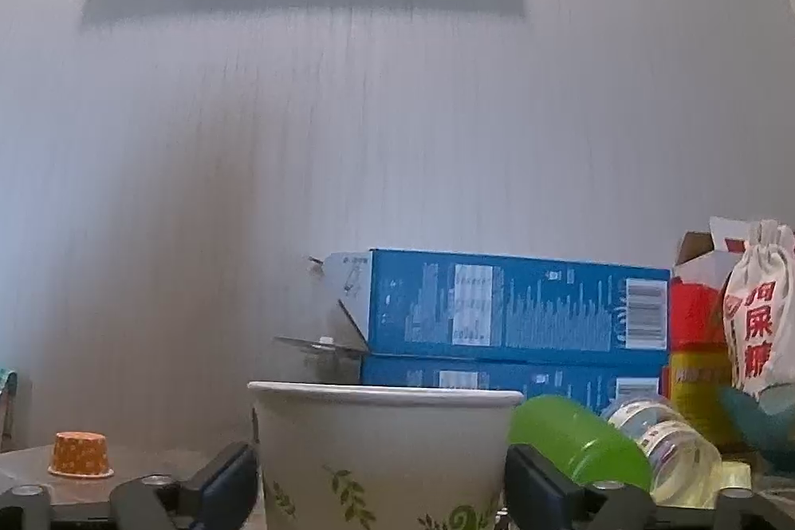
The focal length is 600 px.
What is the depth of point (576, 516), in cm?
9.6
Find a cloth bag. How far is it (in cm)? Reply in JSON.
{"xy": [776, 315], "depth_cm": 44.7}
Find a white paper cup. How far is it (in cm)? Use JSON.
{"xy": [381, 480], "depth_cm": 11.0}
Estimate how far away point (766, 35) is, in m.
0.905
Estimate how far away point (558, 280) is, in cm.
57.4
